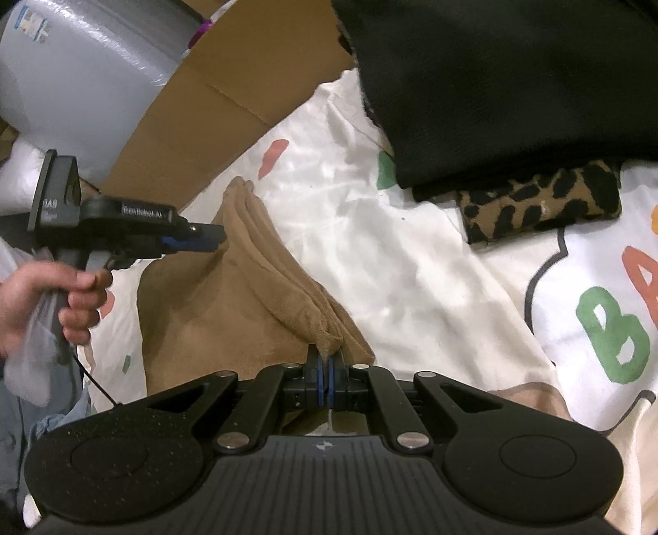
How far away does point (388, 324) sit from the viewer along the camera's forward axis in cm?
17.6

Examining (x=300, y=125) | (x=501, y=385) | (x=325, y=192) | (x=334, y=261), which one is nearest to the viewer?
(x=501, y=385)

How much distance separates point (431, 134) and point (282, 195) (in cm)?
20.7

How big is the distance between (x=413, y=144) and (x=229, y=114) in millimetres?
403

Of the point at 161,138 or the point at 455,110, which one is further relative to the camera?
the point at 161,138

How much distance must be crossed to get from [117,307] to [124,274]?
0.09 m

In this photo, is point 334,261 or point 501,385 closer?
point 501,385

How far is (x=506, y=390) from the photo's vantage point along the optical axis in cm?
11.6

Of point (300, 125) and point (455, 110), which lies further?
point (300, 125)

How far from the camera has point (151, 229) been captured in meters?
0.19

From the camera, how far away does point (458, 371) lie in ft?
0.45

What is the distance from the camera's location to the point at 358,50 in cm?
18.8

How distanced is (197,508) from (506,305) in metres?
0.14

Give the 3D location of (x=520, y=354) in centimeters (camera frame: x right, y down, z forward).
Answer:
(8.8, 3.5, 11.8)

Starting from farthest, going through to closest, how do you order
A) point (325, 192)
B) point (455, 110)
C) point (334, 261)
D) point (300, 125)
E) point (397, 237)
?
1. point (300, 125)
2. point (325, 192)
3. point (334, 261)
4. point (397, 237)
5. point (455, 110)

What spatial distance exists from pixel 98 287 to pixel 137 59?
523mm

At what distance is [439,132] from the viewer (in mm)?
158

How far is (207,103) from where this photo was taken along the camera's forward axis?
1.401ft

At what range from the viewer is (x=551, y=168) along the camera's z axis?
0.408 ft

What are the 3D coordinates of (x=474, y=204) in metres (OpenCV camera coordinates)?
(0.080, -0.040, 0.151)

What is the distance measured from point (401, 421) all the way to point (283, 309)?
120 millimetres

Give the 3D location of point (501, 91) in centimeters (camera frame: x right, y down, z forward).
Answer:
(9.5, -10.2, 12.5)

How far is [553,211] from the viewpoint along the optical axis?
0.12 meters
